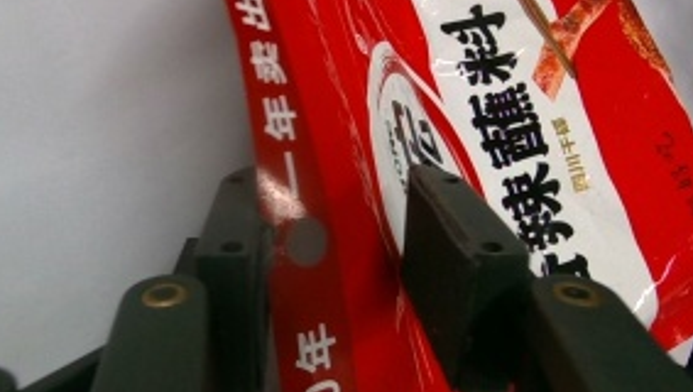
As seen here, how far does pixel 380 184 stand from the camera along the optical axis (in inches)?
4.13

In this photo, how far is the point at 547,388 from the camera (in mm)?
74

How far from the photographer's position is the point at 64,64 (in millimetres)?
103

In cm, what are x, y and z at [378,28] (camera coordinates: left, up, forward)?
(-0.8, 4.3, 13.7)

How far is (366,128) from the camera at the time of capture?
10.5cm

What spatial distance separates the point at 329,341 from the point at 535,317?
0.111 ft

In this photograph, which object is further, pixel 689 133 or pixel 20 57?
pixel 689 133

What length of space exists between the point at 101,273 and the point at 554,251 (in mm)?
142

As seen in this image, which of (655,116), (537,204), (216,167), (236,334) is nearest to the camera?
(236,334)

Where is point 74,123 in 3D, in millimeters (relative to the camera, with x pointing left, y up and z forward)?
(55, 15, 102)

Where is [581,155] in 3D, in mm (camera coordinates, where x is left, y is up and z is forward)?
(-80, 14, 192)

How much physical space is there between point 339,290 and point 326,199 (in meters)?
0.02

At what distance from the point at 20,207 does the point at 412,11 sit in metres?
0.12

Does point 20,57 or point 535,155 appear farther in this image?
point 535,155

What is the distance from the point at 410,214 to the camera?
0.10 meters

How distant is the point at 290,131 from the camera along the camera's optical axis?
0.09 meters

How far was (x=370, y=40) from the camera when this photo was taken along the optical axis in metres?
0.12

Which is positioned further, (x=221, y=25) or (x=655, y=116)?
(x=655, y=116)

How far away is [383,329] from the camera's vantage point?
9.8cm

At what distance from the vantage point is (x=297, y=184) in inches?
3.54

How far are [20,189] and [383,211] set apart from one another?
6.9 cm

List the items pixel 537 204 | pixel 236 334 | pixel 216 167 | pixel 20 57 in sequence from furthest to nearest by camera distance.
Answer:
pixel 537 204
pixel 216 167
pixel 20 57
pixel 236 334

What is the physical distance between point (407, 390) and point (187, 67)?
8.4cm
